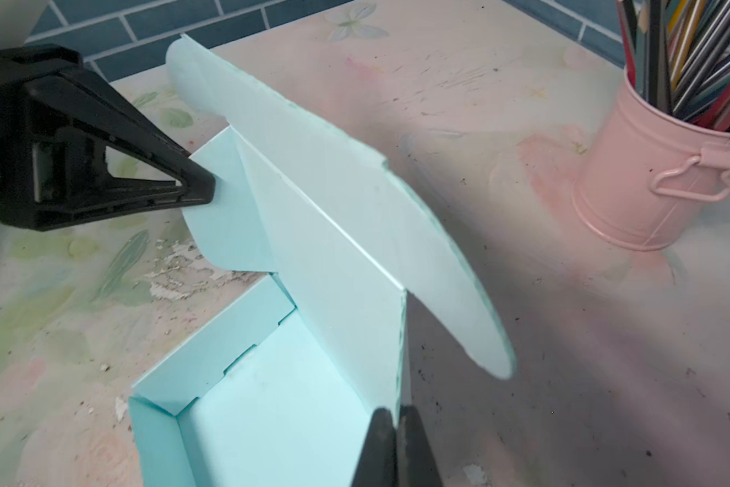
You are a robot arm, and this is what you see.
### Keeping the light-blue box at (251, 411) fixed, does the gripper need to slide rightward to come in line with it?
no

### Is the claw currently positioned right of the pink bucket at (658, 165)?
no

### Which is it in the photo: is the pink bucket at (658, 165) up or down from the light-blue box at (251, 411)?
up

